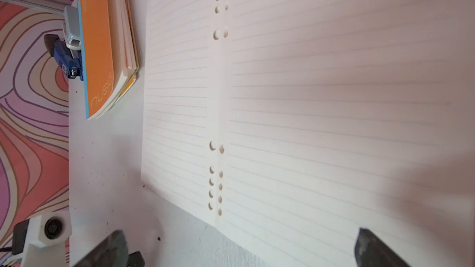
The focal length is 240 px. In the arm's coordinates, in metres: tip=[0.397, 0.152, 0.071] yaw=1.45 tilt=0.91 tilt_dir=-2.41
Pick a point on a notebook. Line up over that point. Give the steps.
Notebook: pixel (315, 40)
Going straight down, the gripper lands at: (314, 210)
Offset right in the picture ≈ 0.005 m
Offset up in the picture ≈ 0.092 m
Picture right, in the arm's axes = (cos(yaw), sin(yaw)) = (cos(1.45), sin(1.45)) = (0.121, 0.993)
Picture up, in the arm's axes = (-sin(yaw), cos(yaw)) = (-0.993, 0.121)
Move = offset right × picture right + offset up × picture up = 0.005 × (0.121, 0.993) + 0.092 × (-0.993, 0.121) = (-0.091, 0.016) m
New position = tip + move = (0.397, 0.152) + (-0.091, 0.016) = (0.306, 0.168) m
Length of the move = √((-0.091)² + 0.016²) = 0.092 m
Lined up already (within 0.02 m)? 0.092 ≥ 0.02, so no
